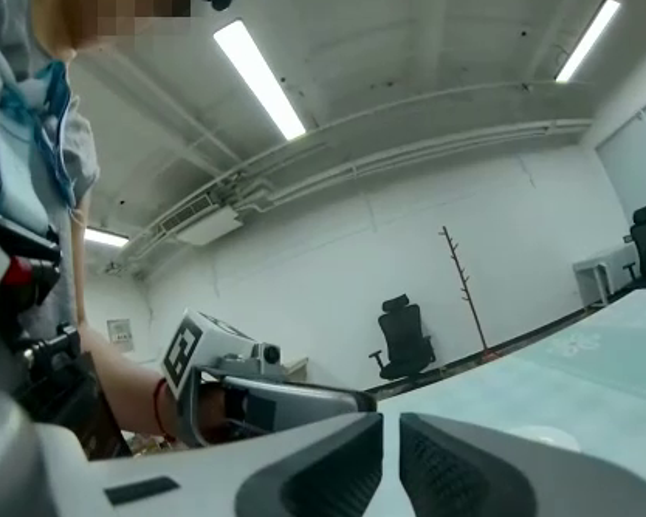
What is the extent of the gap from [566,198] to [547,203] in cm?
39.8

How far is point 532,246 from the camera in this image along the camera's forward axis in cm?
239.3

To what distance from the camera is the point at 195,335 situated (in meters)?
0.192

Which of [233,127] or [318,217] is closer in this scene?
[233,127]

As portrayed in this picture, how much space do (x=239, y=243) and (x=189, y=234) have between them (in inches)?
28.94

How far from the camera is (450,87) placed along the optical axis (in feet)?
9.039

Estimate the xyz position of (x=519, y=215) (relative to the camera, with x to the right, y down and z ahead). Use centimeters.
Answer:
(266.1, -71.9, 253.5)

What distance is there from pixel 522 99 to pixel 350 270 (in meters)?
3.789

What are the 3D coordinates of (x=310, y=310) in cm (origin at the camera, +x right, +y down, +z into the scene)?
(-18.1, 69.0, 314.6)

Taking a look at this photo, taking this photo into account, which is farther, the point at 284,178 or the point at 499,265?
the point at 284,178

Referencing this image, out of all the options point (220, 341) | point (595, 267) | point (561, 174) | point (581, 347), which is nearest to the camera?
point (220, 341)

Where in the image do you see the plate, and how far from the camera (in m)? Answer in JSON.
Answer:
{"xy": [550, 435], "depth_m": 0.170}

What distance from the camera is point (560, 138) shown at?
8.322ft

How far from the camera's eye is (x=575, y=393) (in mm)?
210

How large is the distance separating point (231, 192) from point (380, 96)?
2.373m

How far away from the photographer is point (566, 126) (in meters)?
2.140

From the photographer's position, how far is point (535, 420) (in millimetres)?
220

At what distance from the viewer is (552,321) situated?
6.881ft
